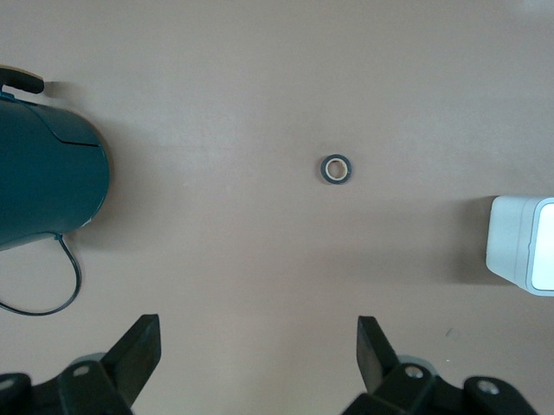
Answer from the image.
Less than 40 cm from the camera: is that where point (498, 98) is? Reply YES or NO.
NO.
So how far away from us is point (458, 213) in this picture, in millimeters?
610 mm.
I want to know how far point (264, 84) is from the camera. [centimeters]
58.9 cm.
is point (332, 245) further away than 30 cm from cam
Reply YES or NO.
YES.
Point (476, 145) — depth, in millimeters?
595 mm.
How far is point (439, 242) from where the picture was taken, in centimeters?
61.8 cm.
